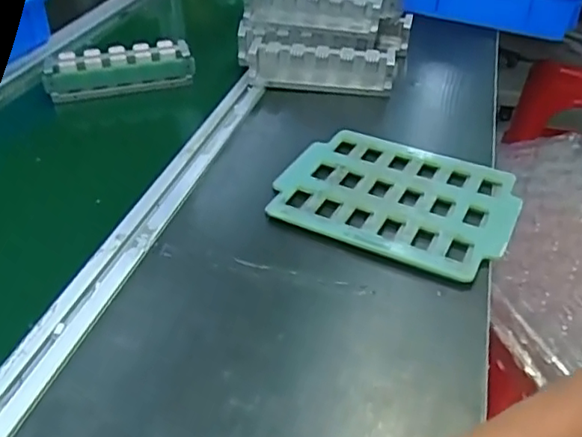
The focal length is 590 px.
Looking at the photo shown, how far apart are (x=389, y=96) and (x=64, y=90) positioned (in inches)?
16.99

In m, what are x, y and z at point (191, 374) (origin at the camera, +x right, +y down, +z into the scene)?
(-0.073, 0.114, 0.431)

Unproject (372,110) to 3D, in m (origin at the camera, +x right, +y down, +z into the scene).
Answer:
(0.110, -0.146, 0.799)

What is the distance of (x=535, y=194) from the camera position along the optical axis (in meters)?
0.926

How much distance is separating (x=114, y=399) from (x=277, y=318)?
134 millimetres

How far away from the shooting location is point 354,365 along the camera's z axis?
0.435 metres

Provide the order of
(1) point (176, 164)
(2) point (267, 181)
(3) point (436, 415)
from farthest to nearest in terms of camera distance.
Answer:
(1) point (176, 164) > (2) point (267, 181) > (3) point (436, 415)

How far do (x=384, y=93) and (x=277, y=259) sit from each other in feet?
1.146

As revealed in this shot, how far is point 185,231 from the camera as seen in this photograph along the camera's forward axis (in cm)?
55.0

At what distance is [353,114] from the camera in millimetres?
795

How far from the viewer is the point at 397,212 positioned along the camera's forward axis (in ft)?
1.832

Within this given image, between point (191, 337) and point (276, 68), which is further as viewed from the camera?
point (276, 68)

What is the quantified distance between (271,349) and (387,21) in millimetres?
594

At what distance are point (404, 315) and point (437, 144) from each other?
17.59 inches

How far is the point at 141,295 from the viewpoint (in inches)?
19.39

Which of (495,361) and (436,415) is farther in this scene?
(495,361)

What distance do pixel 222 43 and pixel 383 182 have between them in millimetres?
890

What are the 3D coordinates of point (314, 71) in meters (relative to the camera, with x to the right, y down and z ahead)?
(0.031, -0.196, 0.787)

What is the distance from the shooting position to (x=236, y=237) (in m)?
0.549

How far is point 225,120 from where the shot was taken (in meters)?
0.726

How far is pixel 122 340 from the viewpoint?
0.452 meters

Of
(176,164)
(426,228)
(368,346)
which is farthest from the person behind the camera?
(176,164)
